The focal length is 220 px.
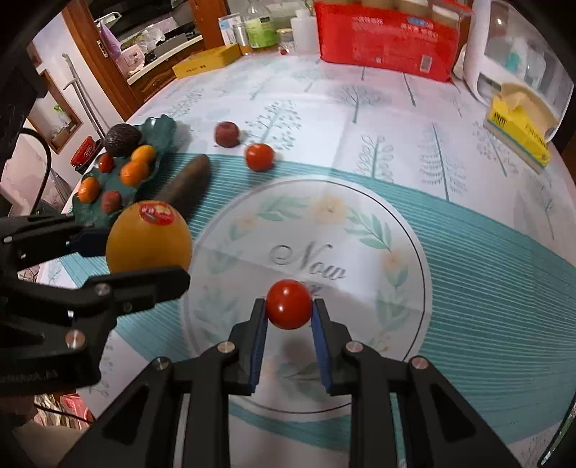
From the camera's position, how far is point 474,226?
0.498 ft

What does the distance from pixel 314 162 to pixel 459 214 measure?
151 mm

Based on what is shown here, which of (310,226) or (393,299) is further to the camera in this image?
(310,226)

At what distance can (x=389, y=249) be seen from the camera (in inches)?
6.20

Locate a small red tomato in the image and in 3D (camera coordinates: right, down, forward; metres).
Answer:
(288, 304), at (0.000, 0.028, 0.107)

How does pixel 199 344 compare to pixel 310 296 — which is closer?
pixel 310 296

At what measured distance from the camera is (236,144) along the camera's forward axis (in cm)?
23.3

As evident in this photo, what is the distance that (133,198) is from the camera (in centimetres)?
19.7

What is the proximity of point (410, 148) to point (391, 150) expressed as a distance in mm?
26

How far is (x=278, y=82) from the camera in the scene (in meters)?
0.297

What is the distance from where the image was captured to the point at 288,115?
24.5 centimetres

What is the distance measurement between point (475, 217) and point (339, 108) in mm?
209

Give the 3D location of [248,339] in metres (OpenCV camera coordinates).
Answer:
(-0.016, 0.037, 0.083)

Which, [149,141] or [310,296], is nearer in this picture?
[310,296]

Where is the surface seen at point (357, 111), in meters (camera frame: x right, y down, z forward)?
(0.088, -0.175, 0.234)

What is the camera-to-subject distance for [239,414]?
12.2 cm

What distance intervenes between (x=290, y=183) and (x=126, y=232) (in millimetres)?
146

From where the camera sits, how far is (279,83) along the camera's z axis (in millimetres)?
296
